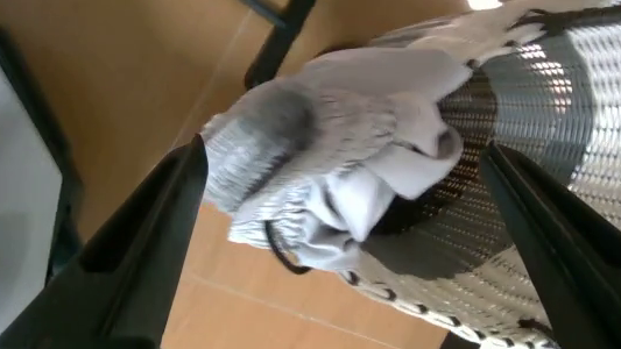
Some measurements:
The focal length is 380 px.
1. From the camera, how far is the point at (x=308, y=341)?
Around 80.2 centimetres.
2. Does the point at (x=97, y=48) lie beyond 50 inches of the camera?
no
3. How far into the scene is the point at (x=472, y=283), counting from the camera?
Depth: 47.6 centimetres.
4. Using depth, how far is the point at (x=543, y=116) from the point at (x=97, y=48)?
Straight line: 68.5 centimetres.
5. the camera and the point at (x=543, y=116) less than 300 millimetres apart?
no
